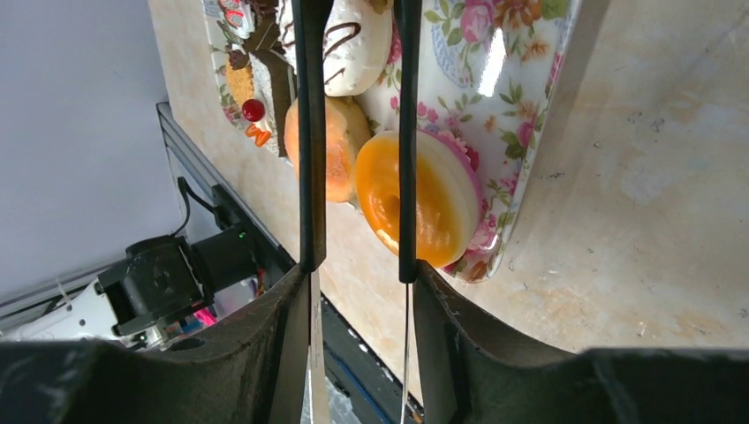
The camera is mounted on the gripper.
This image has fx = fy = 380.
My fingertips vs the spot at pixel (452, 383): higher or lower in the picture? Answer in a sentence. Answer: In the picture, the fingertips appear higher than the spot at pixel (452, 383).
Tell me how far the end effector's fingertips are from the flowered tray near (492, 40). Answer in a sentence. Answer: The fingertips are 4.0 inches from the flowered tray.
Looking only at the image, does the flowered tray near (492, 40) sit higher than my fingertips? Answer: Yes.
